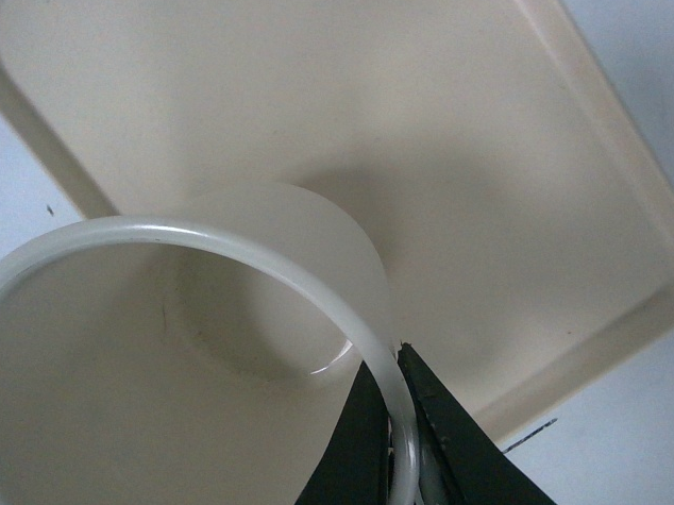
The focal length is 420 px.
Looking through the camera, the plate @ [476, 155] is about 188 millimeters away.
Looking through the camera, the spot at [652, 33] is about 183 millimeters away.
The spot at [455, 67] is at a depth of 184 millimeters.
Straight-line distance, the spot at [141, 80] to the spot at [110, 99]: 17 millimeters.
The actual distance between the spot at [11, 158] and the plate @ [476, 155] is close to 210 millimeters.
